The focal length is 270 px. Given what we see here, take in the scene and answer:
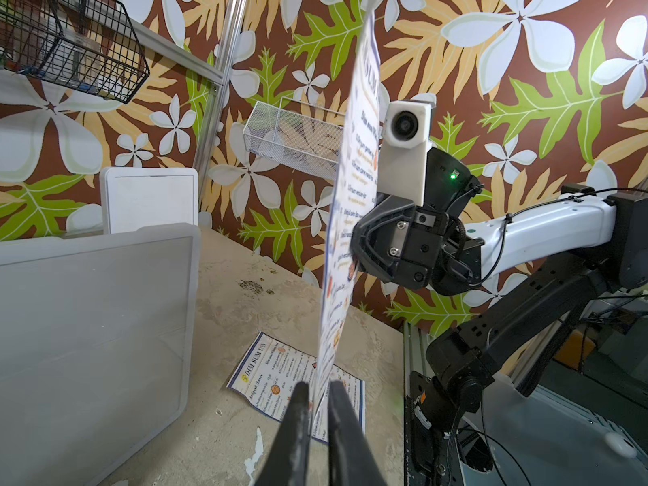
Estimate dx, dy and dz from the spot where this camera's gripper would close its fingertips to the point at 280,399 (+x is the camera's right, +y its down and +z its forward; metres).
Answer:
(-0.063, 0.165, 0.302)

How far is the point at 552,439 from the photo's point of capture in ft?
1.84

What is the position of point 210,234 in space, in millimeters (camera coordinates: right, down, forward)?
(-326, -23, 776)

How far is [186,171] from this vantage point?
449 mm

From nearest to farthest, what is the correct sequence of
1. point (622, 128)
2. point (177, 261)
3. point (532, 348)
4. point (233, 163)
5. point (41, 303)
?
point (41, 303), point (177, 261), point (622, 128), point (532, 348), point (233, 163)

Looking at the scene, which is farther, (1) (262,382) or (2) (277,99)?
(2) (277,99)

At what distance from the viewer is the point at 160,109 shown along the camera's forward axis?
2.136 ft

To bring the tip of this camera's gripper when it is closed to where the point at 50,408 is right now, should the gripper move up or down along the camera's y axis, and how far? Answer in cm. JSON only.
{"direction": "down", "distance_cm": 6.4}

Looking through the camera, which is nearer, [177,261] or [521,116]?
[177,261]

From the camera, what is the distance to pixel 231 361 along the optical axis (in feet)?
1.39

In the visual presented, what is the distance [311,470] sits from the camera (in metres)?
0.33

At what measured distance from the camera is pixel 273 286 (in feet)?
2.17

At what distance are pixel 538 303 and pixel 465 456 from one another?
0.832 feet

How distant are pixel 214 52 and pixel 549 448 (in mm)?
1141

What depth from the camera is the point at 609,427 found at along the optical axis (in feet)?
2.26

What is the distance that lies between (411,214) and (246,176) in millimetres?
695

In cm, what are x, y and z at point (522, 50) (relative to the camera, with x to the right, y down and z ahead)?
(41.4, -37.6, 56.7)

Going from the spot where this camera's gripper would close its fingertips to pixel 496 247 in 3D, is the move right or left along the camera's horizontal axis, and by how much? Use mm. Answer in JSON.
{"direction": "right", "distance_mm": 212}

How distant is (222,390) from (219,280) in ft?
0.87

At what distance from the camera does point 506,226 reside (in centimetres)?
34.9

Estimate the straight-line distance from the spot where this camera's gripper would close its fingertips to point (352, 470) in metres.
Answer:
0.04

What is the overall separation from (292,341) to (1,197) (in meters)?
0.55

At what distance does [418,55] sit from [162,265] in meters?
0.67

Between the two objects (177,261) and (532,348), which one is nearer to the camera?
(177,261)

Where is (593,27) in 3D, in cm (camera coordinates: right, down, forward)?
(52.5, -39.2, 53.0)

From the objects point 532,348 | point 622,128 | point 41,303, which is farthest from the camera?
point 532,348

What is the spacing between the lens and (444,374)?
418 millimetres
